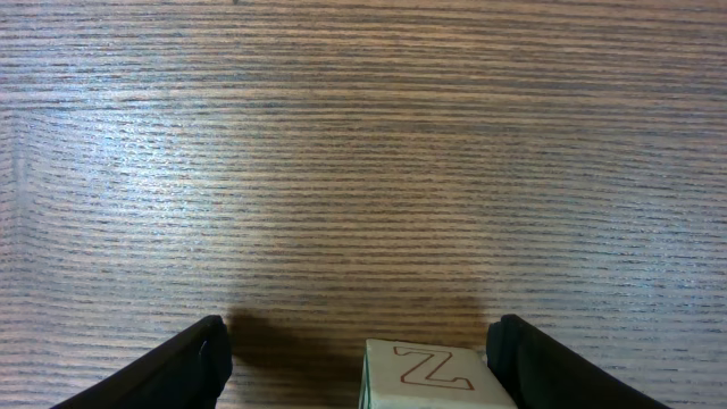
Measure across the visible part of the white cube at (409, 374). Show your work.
True size ≈ 3.1 cm
Edge pixels: (364, 374), (492, 374)
Size in the image = 492 - 364 = 128 px
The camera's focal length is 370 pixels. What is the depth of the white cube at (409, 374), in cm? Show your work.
Depth = focal length × true size / size in the image = 370 × 3.1 / 128 = 9.0 cm
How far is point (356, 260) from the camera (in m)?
0.10
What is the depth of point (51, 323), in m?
0.10
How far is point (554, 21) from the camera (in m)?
0.10
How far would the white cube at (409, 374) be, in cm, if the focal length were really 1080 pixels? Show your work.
Depth = focal length × true size / size in the image = 1080 × 3.1 / 128 = 26.2 cm
